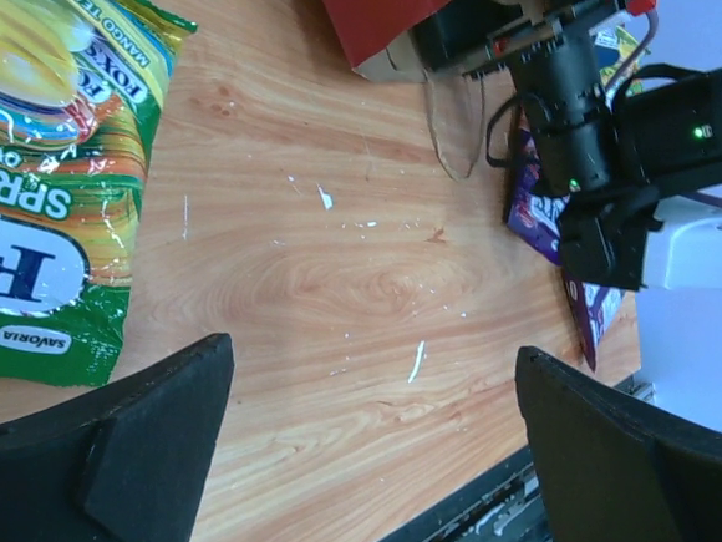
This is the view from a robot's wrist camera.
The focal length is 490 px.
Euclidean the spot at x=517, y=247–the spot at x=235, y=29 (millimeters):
326
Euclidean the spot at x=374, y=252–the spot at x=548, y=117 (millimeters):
155
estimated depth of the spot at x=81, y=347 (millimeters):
194
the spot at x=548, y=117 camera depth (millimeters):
340
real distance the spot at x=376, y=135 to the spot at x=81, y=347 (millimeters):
231
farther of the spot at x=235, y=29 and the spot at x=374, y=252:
spot at x=374, y=252
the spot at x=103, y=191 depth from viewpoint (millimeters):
192
